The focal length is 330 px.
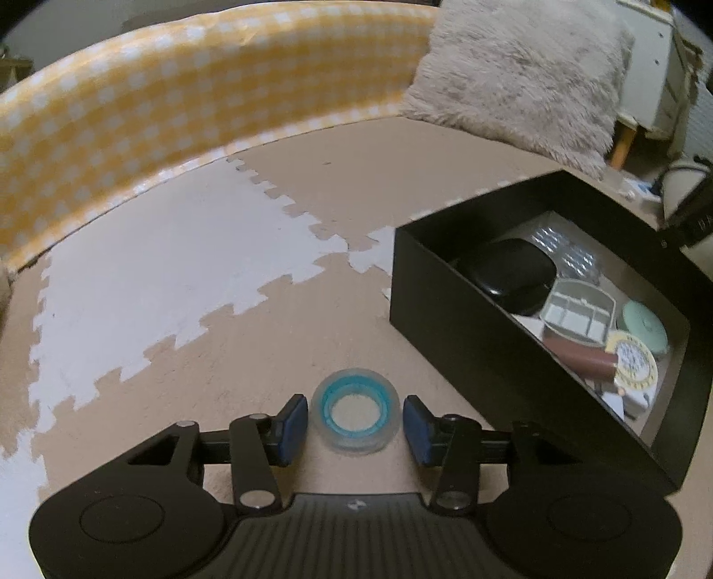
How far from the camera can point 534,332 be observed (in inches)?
6.23

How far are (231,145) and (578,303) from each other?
1.505 feet

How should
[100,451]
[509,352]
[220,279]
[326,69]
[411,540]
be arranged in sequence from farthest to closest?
[326,69], [220,279], [100,451], [509,352], [411,540]

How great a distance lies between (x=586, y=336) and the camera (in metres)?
0.168

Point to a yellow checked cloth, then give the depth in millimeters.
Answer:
(178, 89), 280 millimeters

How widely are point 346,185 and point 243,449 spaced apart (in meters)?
0.301

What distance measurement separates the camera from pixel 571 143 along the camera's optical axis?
0.377m

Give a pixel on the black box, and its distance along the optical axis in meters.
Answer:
[450, 321], 0.152 meters

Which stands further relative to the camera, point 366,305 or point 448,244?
point 366,305

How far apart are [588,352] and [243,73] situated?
1.499 feet

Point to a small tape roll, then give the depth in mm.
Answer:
(355, 417), 168 mm

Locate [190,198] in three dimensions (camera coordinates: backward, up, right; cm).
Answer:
(-32.7, 14.5, -19.0)

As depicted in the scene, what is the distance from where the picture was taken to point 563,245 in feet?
0.771

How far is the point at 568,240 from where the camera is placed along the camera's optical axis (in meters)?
0.241

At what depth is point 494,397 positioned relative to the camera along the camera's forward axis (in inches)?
5.84

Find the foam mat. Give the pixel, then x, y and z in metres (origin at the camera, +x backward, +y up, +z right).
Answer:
(187, 276), at (-0.241, 0.039, -0.135)

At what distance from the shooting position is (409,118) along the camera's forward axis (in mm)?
498

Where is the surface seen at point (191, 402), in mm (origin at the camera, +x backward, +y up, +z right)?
(-172, -45, -95)

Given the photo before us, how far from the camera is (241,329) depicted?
0.206m

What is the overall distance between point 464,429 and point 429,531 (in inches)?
1.90

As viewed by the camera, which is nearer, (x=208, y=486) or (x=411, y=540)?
(x=411, y=540)
